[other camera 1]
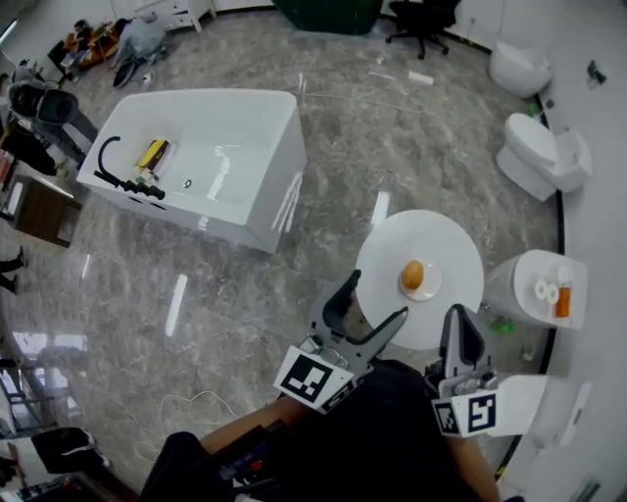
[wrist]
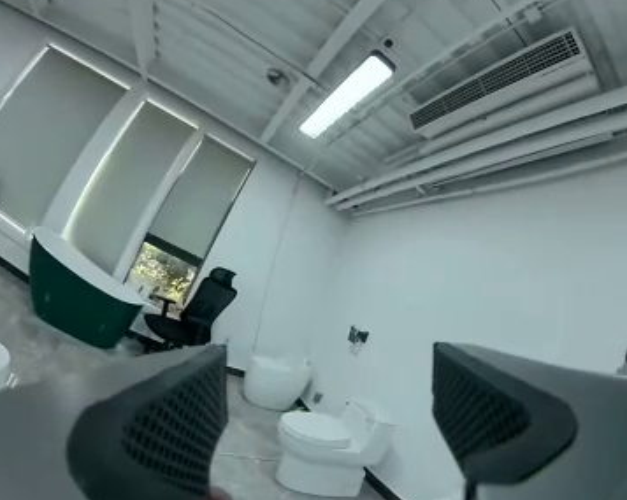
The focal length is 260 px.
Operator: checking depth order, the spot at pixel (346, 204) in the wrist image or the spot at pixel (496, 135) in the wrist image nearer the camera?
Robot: The spot at pixel (496, 135) in the wrist image
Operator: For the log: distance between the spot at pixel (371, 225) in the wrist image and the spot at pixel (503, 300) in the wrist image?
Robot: 6.2 ft
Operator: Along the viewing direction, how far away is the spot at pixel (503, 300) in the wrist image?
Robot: 4.8 ft
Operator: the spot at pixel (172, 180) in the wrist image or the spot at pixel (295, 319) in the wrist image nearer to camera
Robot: The spot at pixel (172, 180) in the wrist image
